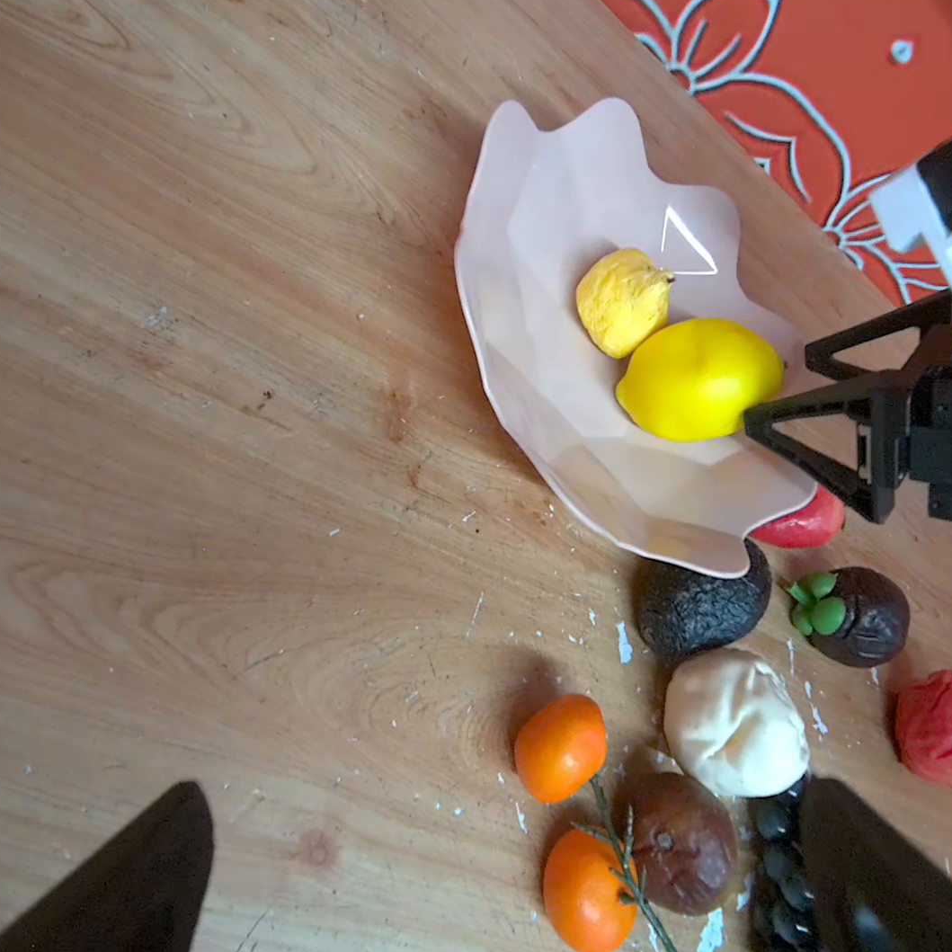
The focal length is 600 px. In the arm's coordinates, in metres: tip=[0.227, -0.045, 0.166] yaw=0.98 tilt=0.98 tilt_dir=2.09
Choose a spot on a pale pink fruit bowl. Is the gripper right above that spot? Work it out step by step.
Pale pink fruit bowl: pixel (502, 255)
Going straight down, the gripper lands at: (259, 761)
Gap right in the image: about 0.085 m
Gap up in the image: about 0.225 m
Image right, in the arm's axes = (cos(yaw), sin(yaw)) = (cos(0.98), sin(0.98)) = (0.557, 0.830)
Image up, in the arm's axes = (-sin(yaw), cos(yaw)) = (-0.830, 0.557)
Move = gap right * image right + gap up * image up = 0.085 * (0.557, 0.830) + 0.225 * (-0.830, 0.557) = (-0.139, 0.196) m
Target = tip + move = (0.227, -0.045) + (-0.139, 0.196) = (0.088, 0.151) m
Distance to move = sqrt((-0.139)^2 + 0.196^2) = 0.240 m
Lined up (within 0.02 m)? 0.240 >= 0.02, so no
